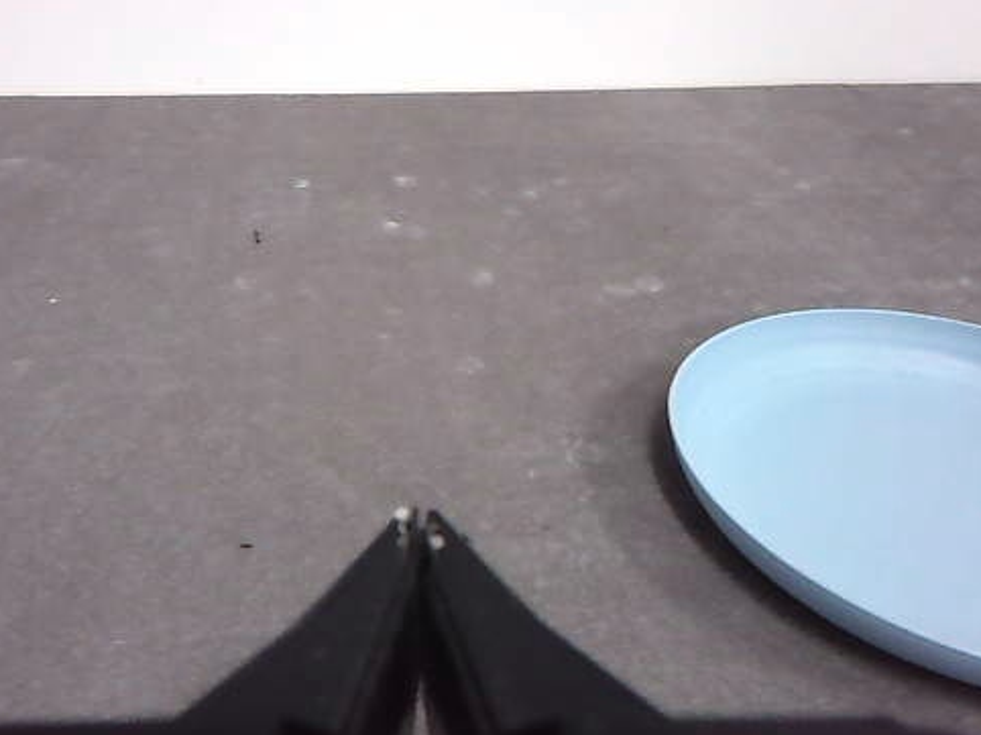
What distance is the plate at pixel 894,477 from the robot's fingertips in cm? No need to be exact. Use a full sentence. The plate at pixel 894,477 sits 27 centimeters from the gripper's fingertips.
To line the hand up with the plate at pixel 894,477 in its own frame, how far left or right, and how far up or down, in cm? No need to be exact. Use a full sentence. The in-plane displacement from the gripper axis to the plate at pixel 894,477 amounts to 17 centimeters right and 9 centimeters down.
